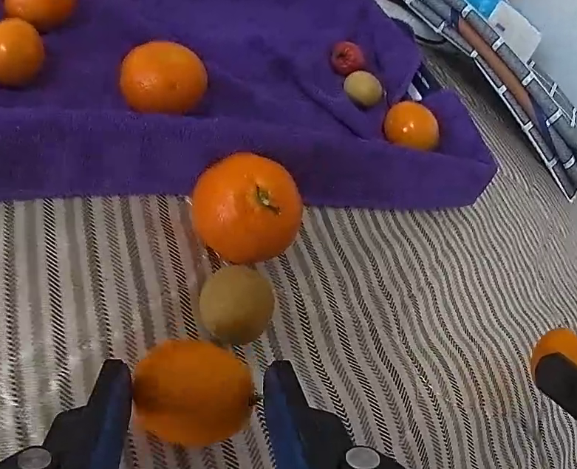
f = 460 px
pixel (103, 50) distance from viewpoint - 0.220 metres
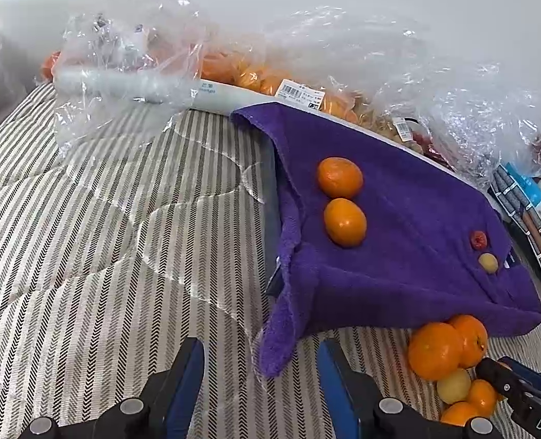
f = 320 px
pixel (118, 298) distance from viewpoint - 0.157 metres
